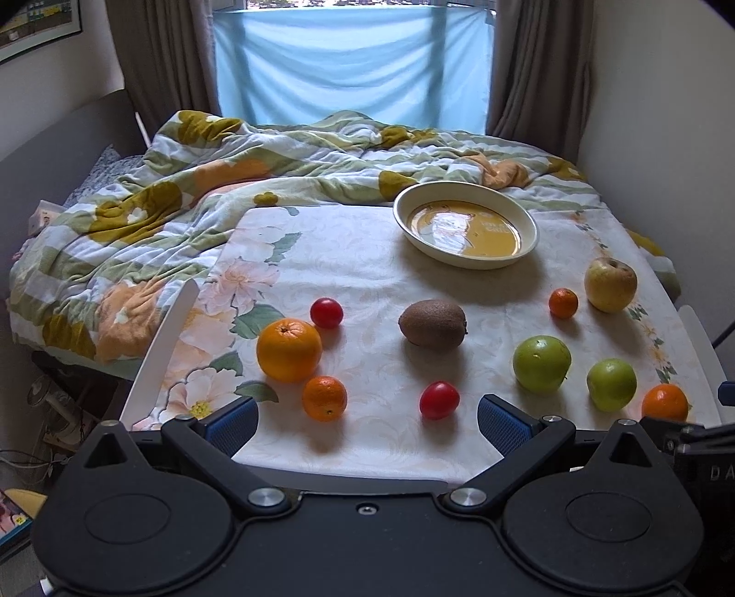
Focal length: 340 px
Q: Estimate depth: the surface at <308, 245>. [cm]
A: around 42.4 cm
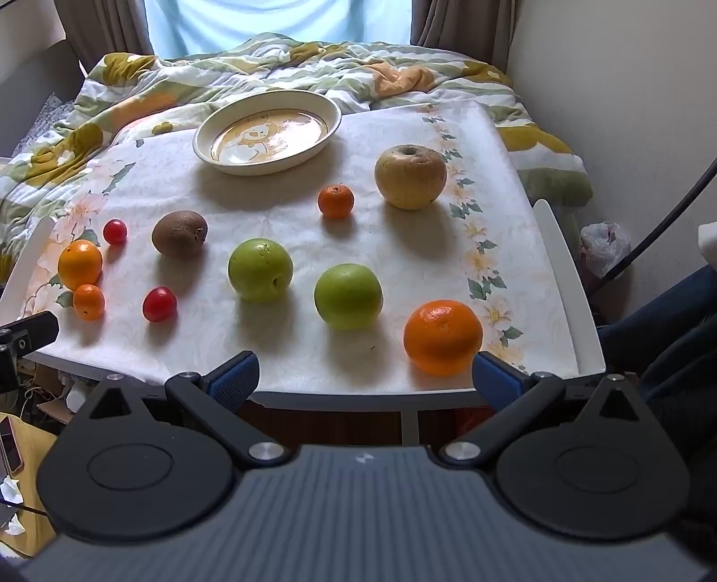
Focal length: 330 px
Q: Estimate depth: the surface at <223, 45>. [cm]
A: around 124.0 cm
